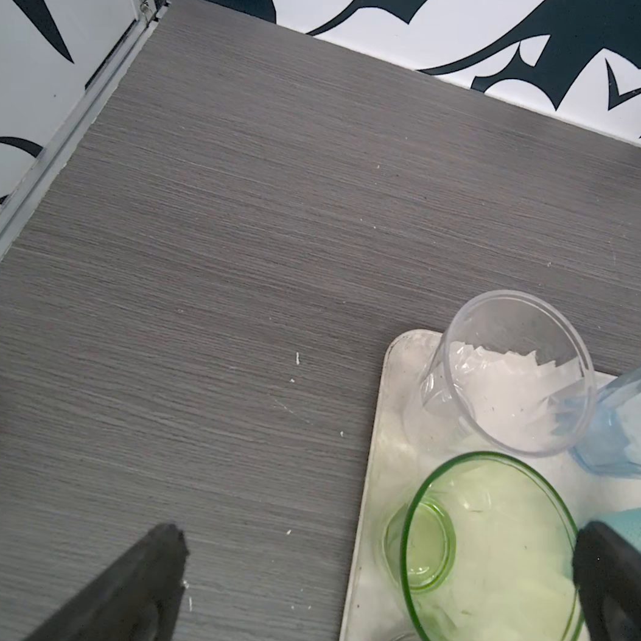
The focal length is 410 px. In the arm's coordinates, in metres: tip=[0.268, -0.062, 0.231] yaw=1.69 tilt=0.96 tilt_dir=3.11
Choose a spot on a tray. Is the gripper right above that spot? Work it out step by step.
Tray: at (375, 618)
Spot straight below the gripper: (311, 544)
Gap right in the image ~ 0.044 m
Gap up in the image ~ -0.042 m
Image right, in the arm's axes = (cos(yaw), sin(yaw)) = (cos(1.69), sin(1.69)) = (-0.119, 0.993)
Image up, in the arm's axes = (-sin(yaw), cos(yaw)) = (-0.993, -0.119)
Move = gap right * image right + gap up * image up = 0.044 * (-0.119, 0.993) + (-0.042) * (-0.993, -0.119) = (0.036, 0.049) m
New position = tip + move = (0.268, -0.062) + (0.036, 0.049) = (0.304, -0.013) m
Length of the move = sqrt(0.036**2 + 0.049**2) = 0.061 m
Lined up (within 0.02 m)? 0.061 >= 0.02, so no
